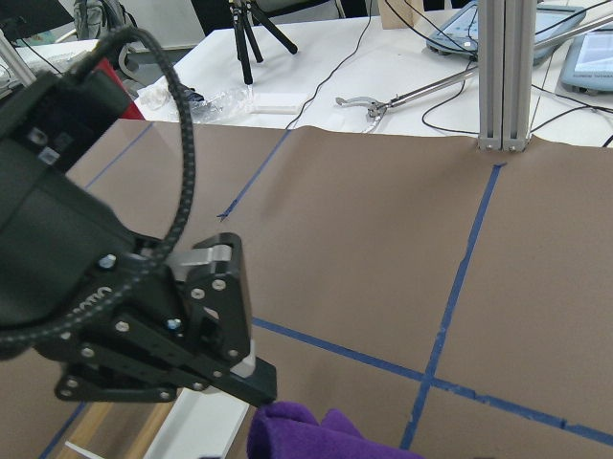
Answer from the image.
Query: How far back from the surface at (231, 229) is the surface at (213, 43) along the optical axis in inches? Round it. Reply in plain English.
Result: Behind the surface at (231, 229), at a greater camera distance, sits the surface at (213, 43), by 35 in.
Query: Which one is closer to the lens, the surface at (452, 325) or the surface at (130, 307), in this image? Reply in plain English.
Result: Looking at the surface at (452, 325) and the surface at (130, 307), the camera sits closer to the surface at (130, 307).
Query: Say the depth of the surface at (466, 346). Answer in inches. Round it. Reply in plain English.
Result: Measured from the camera, the surface at (466, 346) is 19 in away.
Query: Where along the depth axis is the surface at (412, 55), counting from the camera in inches? Round it. Reply in plain English.
Result: The distance from the camera to the surface at (412, 55) comes out to 45 in.
Query: Could you estimate how far the surface at (472, 300) is from the camera in inches? Round it. Reply in plain English.
Result: The z-distance from the camera to the surface at (472, 300) is 20 in.
